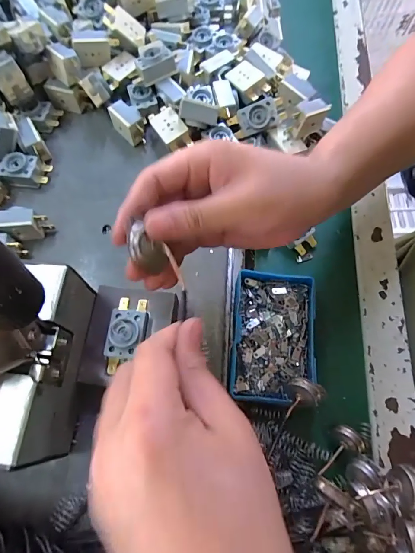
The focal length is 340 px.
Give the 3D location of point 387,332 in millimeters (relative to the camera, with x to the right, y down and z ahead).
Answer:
(165, 53, 313)

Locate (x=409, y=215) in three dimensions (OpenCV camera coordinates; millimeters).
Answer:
(351, -103, 611)

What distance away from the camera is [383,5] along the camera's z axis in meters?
0.77

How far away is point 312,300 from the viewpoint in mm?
308

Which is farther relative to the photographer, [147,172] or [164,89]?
[164,89]

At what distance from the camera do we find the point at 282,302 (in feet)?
1.04

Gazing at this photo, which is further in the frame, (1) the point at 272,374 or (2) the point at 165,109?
(2) the point at 165,109

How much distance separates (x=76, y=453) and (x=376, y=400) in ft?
0.83

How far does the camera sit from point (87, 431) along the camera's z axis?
258 millimetres

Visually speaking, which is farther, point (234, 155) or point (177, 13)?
point (177, 13)

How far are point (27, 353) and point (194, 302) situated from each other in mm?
141

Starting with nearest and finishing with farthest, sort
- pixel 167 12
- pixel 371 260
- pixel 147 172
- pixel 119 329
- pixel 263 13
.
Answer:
pixel 147 172, pixel 119 329, pixel 371 260, pixel 167 12, pixel 263 13

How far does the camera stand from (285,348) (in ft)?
1.00

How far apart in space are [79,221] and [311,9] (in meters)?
0.46

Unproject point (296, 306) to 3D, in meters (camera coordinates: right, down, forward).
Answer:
(0.081, 0.029, 0.313)

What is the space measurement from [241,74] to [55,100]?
204 millimetres

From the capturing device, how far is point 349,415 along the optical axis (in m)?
0.28

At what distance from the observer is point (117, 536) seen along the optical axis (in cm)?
12.3

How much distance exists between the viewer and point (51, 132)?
373 millimetres

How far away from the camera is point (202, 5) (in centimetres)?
41.2

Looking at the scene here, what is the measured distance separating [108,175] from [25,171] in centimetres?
8.1

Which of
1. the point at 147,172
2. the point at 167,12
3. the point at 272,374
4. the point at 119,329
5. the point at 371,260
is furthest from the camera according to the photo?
the point at 167,12

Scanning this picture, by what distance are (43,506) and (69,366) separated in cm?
10.6
